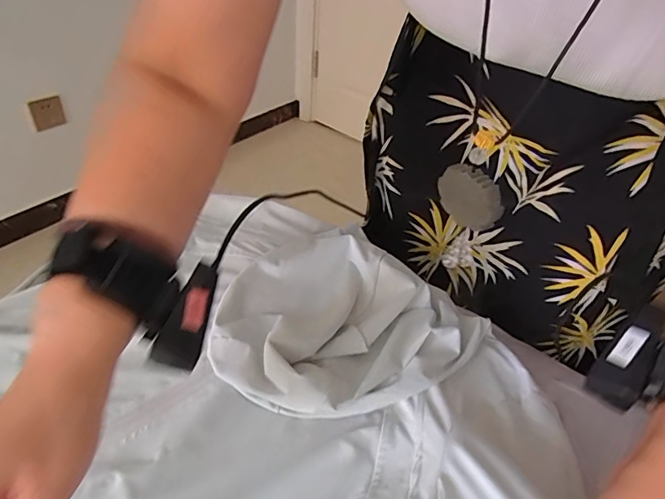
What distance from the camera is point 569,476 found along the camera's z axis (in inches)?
14.56

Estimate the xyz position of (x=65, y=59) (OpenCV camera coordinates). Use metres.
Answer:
(-0.782, -0.558, 1.378)

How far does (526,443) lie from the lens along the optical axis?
1.323 feet

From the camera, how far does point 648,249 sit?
48.6cm

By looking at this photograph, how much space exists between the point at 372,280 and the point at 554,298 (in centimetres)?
21.1

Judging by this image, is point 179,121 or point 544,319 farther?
point 544,319

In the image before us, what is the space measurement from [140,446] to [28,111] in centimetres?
129.0

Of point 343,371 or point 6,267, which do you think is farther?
point 6,267

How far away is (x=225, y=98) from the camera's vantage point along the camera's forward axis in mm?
307

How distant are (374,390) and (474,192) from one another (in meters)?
0.237

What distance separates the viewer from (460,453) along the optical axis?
36.0 cm

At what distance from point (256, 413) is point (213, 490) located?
0.223 ft

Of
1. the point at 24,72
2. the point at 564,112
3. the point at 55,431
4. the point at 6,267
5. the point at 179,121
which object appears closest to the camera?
the point at 55,431

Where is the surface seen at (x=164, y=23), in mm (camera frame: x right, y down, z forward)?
(-99, -134, 278)

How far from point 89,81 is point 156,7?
4.625 feet

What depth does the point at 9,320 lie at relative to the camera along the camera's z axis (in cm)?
45.4

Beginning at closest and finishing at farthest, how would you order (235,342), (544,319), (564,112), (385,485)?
1. (385,485)
2. (235,342)
3. (564,112)
4. (544,319)

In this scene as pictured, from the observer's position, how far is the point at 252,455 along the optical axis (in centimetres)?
37.1

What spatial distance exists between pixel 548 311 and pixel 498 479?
0.264 metres

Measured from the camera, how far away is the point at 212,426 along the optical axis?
38.1 centimetres

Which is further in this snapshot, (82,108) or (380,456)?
(82,108)

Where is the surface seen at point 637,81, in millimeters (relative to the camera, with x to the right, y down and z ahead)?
(175, -96, 268)

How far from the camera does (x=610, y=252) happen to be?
0.484 metres
